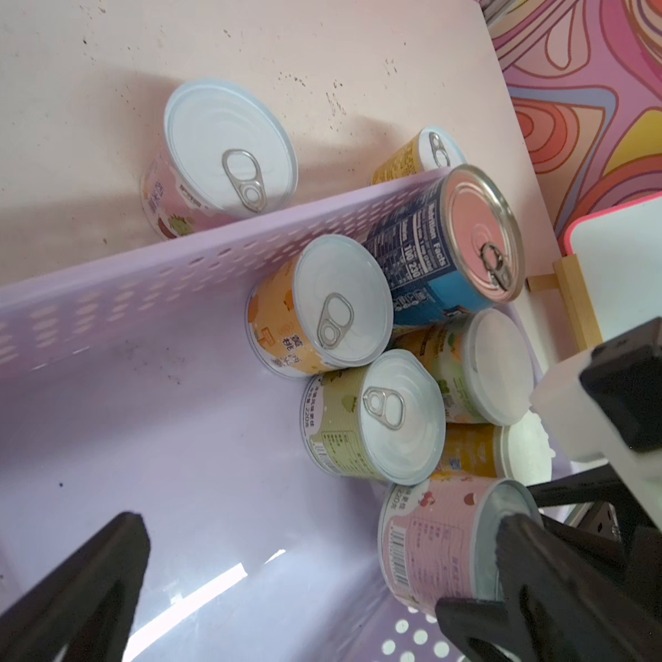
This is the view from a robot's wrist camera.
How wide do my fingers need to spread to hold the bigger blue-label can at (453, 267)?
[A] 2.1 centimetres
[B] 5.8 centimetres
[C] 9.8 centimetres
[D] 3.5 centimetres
C
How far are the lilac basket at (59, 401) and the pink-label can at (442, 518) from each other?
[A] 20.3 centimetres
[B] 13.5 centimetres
A
